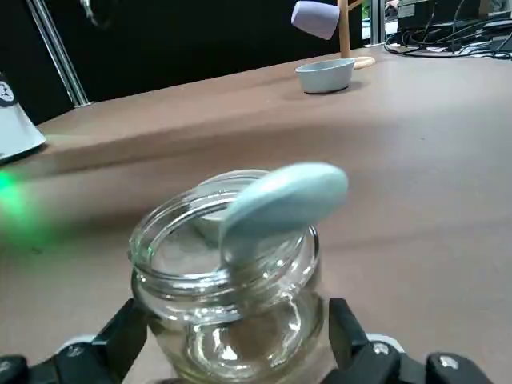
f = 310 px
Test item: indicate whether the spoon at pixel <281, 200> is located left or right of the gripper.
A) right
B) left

A

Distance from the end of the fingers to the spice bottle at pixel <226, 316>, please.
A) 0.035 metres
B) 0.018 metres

A

